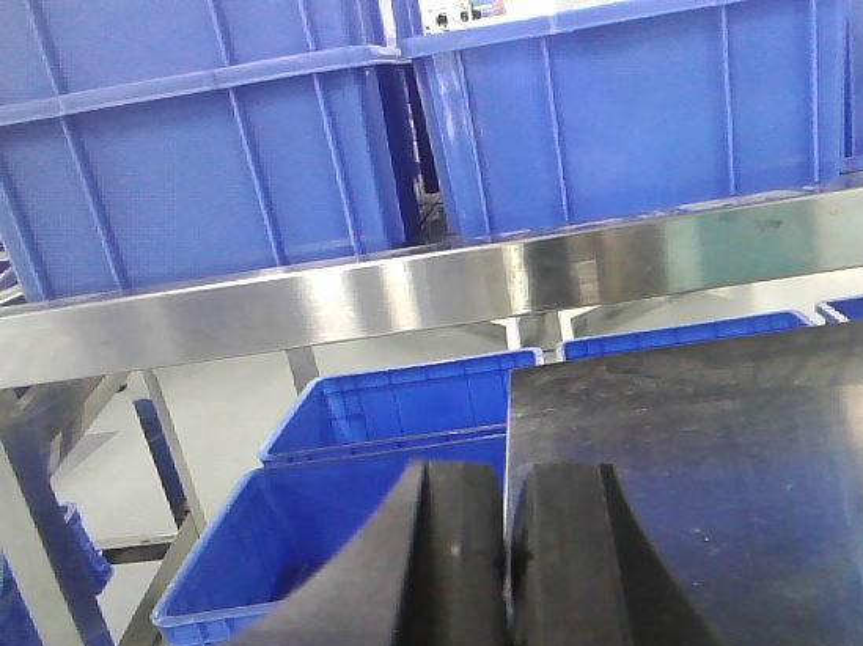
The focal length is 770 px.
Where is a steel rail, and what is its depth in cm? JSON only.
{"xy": [472, 285], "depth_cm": 59.2}
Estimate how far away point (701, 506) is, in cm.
39.9
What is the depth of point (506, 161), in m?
0.628
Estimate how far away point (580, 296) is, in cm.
59.4
